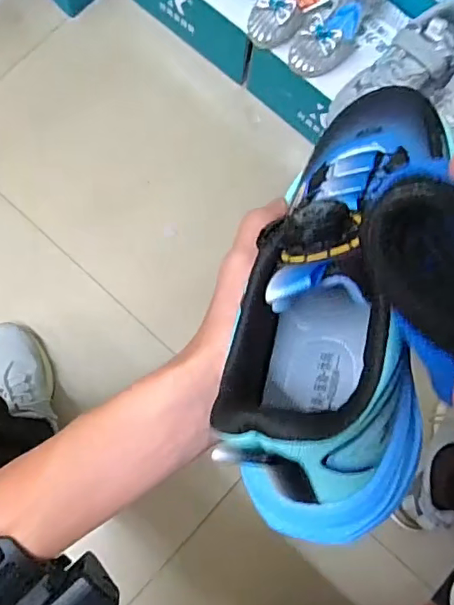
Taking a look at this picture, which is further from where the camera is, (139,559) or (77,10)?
(77,10)

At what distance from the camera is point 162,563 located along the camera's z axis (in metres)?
0.784

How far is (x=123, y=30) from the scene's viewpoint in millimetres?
1035

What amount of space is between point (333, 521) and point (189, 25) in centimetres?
97.0

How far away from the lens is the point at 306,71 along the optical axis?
876 mm

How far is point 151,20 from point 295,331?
0.942 m

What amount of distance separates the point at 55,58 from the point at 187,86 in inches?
10.22

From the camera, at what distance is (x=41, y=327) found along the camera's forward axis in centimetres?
85.5

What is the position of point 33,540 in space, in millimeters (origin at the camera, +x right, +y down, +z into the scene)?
(-92, 113, 230)

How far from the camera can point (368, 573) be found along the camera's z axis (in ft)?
2.663

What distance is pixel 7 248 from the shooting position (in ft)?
2.928

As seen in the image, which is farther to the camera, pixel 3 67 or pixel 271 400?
pixel 3 67

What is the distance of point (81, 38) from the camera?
1025 mm

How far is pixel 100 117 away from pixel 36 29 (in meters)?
0.194

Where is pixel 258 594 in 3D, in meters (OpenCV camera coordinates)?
(0.050, 0.468, 0.797)

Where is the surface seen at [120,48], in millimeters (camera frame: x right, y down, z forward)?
(-208, -483, 1038)

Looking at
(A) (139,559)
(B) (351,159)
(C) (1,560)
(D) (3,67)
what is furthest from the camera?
(D) (3,67)

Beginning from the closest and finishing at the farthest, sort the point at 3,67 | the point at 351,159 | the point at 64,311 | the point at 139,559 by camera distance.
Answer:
the point at 351,159
the point at 139,559
the point at 64,311
the point at 3,67

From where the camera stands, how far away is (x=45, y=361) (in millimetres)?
818

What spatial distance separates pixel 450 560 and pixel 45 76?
43.30 inches

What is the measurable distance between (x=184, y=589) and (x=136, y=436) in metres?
0.665

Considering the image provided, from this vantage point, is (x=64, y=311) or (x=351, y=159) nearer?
(x=351, y=159)

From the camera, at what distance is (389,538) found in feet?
2.683
